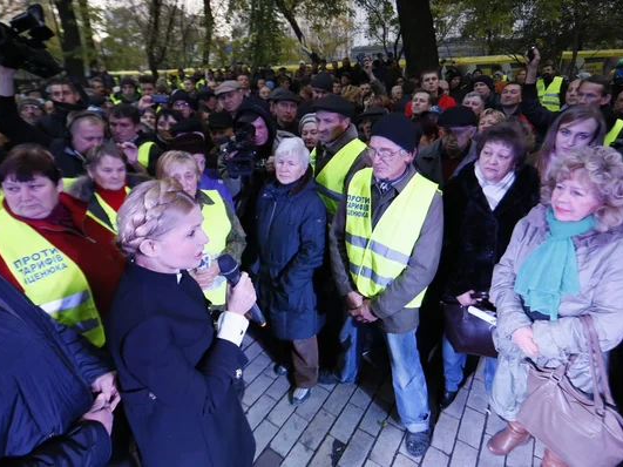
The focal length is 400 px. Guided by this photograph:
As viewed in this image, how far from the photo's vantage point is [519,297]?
86.2 inches

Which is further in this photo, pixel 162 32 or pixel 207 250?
pixel 162 32

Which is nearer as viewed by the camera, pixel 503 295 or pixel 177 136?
pixel 503 295

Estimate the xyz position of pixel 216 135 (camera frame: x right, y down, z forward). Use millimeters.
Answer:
(-1118, -1149, 4613)

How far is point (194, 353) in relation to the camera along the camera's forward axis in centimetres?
154

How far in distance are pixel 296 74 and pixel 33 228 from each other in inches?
541

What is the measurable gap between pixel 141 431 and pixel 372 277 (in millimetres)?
1500

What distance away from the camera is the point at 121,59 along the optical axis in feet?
44.7

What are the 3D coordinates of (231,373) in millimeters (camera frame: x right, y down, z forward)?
(-323, 566, 1588)

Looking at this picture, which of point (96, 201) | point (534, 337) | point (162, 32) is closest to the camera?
point (534, 337)

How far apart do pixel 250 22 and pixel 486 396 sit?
33.2 feet

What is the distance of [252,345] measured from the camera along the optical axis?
3645mm

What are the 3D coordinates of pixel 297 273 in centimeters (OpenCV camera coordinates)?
(-10, 28, 274)

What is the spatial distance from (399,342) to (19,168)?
236 centimetres

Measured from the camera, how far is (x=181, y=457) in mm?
1574

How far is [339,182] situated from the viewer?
132 inches

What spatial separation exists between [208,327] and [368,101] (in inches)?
215

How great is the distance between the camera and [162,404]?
1502 millimetres

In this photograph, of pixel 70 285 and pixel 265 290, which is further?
pixel 265 290

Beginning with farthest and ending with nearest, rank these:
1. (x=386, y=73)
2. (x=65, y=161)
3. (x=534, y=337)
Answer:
(x=386, y=73) → (x=65, y=161) → (x=534, y=337)

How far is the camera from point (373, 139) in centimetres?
238

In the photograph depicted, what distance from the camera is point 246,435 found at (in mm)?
1936

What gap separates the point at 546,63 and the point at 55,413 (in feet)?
36.9
